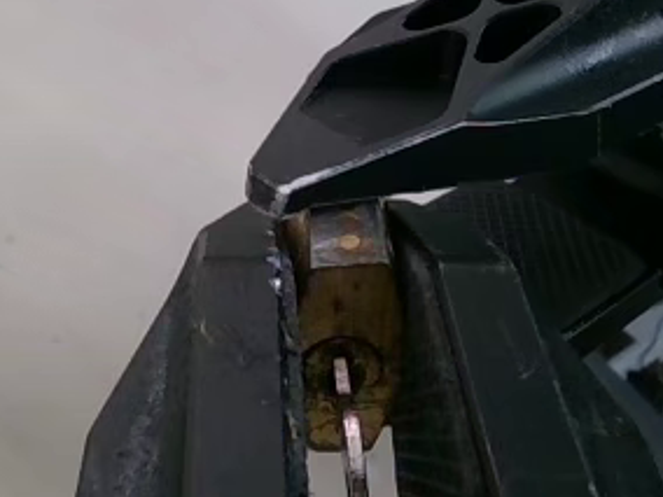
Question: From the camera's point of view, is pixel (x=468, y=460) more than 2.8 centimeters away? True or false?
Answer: true

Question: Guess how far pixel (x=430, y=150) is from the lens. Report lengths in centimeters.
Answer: around 9.3 centimeters

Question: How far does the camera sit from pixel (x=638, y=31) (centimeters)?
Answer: around 10.5 centimeters

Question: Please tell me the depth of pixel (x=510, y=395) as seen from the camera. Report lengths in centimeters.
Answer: around 6.9 centimeters

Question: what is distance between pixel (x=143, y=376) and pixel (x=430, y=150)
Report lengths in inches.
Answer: around 1.5 inches

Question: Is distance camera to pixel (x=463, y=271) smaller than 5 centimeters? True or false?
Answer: false

